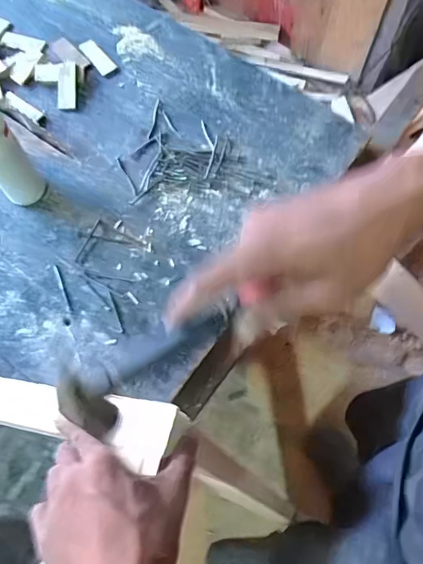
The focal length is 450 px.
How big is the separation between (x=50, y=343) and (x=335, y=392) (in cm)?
101.8

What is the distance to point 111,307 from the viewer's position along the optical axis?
1.910 feet

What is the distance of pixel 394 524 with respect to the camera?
46.5 cm

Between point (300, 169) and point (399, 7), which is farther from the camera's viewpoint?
point (399, 7)

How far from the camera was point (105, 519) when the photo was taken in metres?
0.30

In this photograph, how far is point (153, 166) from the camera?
0.65m

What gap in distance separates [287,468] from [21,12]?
1245 mm

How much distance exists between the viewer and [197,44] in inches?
28.63

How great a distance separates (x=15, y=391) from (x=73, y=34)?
1.981 ft

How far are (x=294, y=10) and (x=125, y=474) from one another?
155.8 cm

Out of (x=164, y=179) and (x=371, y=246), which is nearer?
(x=371, y=246)

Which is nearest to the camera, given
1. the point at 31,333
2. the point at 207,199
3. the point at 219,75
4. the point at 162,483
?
the point at 162,483

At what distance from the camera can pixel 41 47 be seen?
0.71 metres

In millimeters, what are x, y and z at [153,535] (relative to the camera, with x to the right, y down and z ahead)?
(-38, 168, 298)

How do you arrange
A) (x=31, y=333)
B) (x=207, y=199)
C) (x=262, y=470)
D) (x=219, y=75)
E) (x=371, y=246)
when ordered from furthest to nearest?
1. (x=262, y=470)
2. (x=219, y=75)
3. (x=207, y=199)
4. (x=31, y=333)
5. (x=371, y=246)

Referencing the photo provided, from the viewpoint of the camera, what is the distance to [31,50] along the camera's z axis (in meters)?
0.72

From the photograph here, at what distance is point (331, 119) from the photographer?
2.264ft

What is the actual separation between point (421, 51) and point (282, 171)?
1.17 metres

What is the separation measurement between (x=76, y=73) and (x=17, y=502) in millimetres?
596

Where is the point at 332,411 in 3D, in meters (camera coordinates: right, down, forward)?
(0.355, 0.381, 1.324)

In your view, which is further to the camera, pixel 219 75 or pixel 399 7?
pixel 399 7

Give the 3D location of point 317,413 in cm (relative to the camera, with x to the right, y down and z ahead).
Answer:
(31.7, 39.4, 135.0)

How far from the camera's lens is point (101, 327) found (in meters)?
0.57
